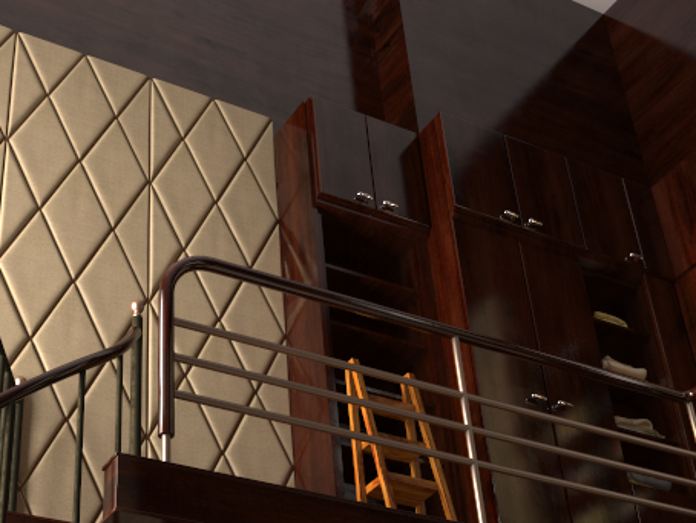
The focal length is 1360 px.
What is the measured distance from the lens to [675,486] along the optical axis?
571 centimetres

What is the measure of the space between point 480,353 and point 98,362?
6.59ft

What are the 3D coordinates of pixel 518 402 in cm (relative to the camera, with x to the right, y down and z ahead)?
(66, 55, 530)

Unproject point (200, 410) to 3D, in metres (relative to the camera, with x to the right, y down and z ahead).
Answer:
(-0.55, 0.55, 5.01)

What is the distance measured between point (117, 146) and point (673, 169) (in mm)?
2661

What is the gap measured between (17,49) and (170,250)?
1057 millimetres

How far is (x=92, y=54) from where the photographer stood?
5785mm

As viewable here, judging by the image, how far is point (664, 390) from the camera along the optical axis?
4.86m

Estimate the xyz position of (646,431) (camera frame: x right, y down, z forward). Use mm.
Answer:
(1253, 715, 5735)

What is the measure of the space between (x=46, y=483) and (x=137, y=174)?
1485 millimetres

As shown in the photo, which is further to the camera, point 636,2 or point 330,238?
point 636,2

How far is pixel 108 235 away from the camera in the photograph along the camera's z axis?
5250 mm

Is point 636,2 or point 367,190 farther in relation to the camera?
point 636,2

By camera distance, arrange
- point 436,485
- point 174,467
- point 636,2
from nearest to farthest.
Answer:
1. point 174,467
2. point 436,485
3. point 636,2

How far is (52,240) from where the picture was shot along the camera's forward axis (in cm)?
508

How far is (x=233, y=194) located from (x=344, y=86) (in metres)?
1.13

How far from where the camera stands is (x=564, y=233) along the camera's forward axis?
600 centimetres

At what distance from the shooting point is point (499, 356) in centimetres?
539

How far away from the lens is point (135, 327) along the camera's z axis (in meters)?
4.22

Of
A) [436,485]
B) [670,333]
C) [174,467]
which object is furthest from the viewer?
[670,333]

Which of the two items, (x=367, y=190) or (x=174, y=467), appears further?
(x=367, y=190)

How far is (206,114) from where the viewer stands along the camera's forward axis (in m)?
5.91

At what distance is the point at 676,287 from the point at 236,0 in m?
2.47
